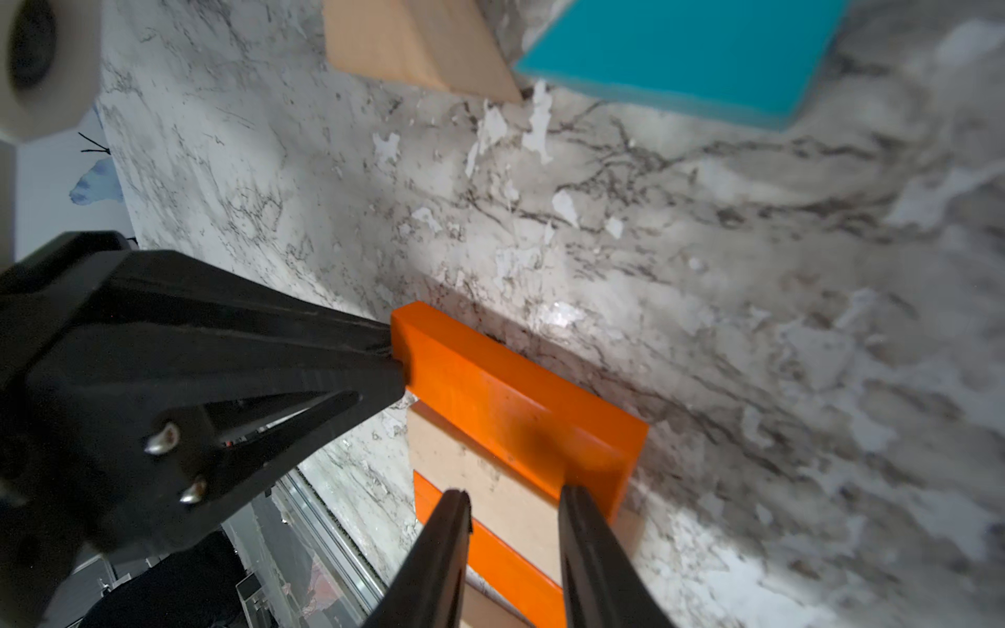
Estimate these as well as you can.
As far as I can tell, the long orange bar near (553,430) is 9 centimetres from the camera.
The real-world width of the long orange bar near (553,430) is close to 3 centimetres.
